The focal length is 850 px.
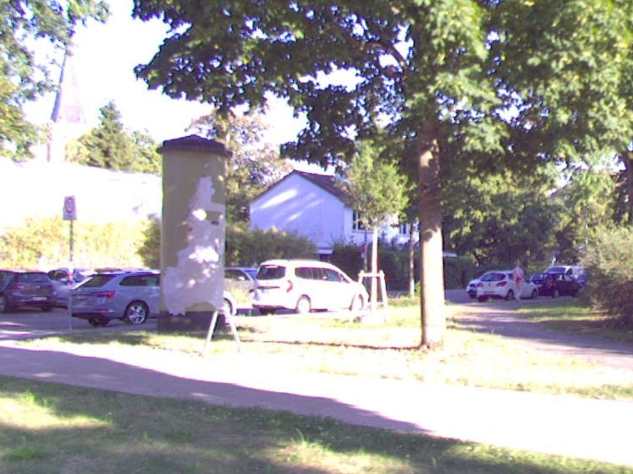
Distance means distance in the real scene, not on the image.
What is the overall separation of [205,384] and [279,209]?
51942 millimetres

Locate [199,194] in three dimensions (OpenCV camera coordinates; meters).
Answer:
(-2.48, -0.91, 19.78)

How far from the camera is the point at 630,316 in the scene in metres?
17.1

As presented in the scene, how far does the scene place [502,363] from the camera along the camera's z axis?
1196cm

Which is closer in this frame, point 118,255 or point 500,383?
point 500,383

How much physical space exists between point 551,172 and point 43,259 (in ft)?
97.5

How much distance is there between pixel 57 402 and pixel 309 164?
20.6ft

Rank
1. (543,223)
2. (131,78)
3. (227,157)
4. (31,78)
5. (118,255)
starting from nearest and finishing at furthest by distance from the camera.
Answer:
(131,78) → (227,157) → (31,78) → (118,255) → (543,223)

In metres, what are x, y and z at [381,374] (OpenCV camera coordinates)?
(0.87, 1.78, 11.29)

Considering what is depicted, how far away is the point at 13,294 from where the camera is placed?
30848 mm

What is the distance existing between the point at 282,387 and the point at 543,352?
19.1 ft

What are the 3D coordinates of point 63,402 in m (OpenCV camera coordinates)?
(-2.70, 1.77, 10.00)

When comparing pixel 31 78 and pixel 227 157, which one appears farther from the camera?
pixel 31 78

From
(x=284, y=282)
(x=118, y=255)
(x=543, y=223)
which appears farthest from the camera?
(x=543, y=223)

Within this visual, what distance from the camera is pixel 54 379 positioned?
39.4 feet

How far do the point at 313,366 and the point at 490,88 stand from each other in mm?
5258

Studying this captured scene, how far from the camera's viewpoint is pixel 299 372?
11929 millimetres

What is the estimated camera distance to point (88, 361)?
14219 mm

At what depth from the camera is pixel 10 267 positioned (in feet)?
125

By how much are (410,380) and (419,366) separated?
3.49 feet

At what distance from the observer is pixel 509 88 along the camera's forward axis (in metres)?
8.92

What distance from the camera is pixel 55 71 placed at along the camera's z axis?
1527 inches

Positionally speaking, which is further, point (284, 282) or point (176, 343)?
point (284, 282)
